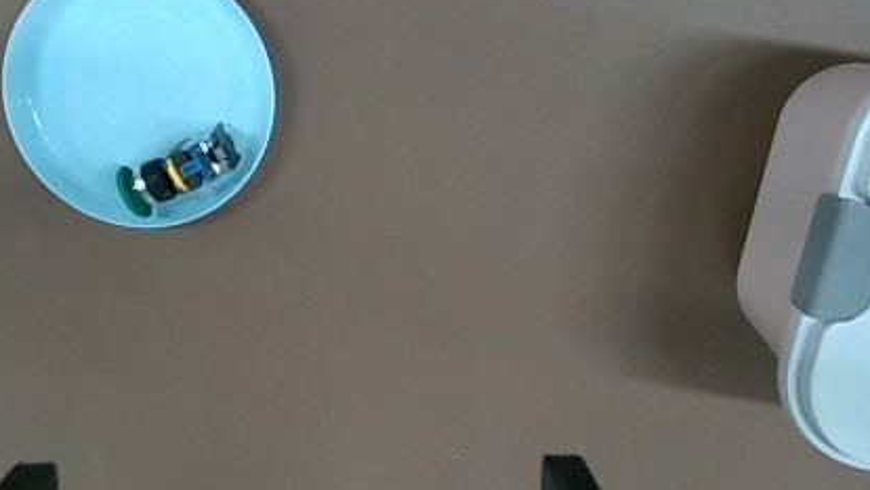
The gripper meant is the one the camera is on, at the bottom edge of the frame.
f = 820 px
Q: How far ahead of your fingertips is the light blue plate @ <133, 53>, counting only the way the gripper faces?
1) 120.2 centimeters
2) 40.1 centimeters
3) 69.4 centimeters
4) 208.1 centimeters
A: 2)
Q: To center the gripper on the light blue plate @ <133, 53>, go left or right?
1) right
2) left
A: 2)
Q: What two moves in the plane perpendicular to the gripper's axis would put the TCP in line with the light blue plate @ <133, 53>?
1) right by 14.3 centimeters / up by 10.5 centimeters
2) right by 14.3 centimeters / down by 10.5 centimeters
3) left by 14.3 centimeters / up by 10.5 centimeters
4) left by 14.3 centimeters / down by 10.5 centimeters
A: 3)
